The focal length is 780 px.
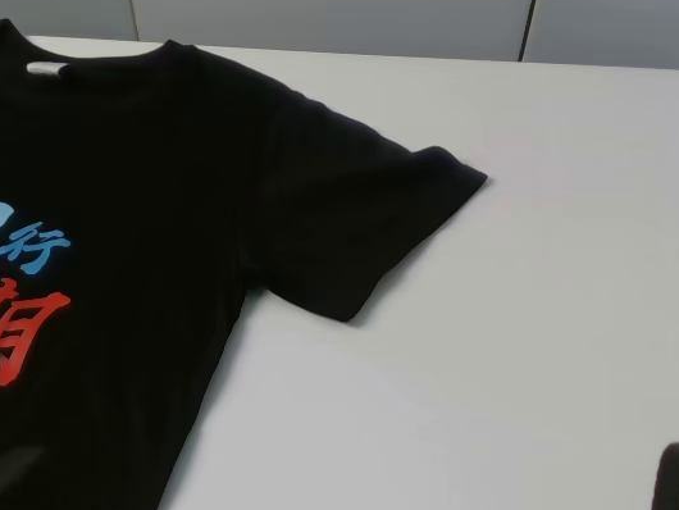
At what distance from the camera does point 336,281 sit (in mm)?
481

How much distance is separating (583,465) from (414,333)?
0.380 feet

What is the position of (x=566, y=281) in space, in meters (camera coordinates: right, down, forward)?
(0.142, 0.017, 0.493)

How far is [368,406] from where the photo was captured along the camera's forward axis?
0.427 metres

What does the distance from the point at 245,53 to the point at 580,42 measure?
294 mm

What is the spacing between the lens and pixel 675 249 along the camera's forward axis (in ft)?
1.693

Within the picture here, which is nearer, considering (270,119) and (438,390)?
(438,390)

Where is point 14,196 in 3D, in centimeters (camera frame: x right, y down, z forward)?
(-21.1, -3.8, 50.8)

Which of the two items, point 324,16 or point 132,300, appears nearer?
point 132,300

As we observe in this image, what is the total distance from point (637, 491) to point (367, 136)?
29.4cm

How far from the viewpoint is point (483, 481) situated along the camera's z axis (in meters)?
0.400

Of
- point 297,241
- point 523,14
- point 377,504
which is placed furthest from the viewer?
point 523,14

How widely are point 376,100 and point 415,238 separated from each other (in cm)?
14.1

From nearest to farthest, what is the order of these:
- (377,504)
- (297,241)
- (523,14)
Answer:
(377,504) → (297,241) → (523,14)

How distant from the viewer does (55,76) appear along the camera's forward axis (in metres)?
0.576

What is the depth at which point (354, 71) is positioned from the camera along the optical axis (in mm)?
619

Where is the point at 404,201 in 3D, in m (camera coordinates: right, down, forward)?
(0.044, -0.036, 0.530)

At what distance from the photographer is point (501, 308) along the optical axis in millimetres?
476

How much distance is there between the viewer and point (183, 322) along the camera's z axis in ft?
1.497

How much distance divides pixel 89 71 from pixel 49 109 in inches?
1.75

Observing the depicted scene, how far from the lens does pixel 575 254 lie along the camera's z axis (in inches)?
19.98

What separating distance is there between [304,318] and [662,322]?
21.6 centimetres

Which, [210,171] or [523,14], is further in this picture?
[523,14]
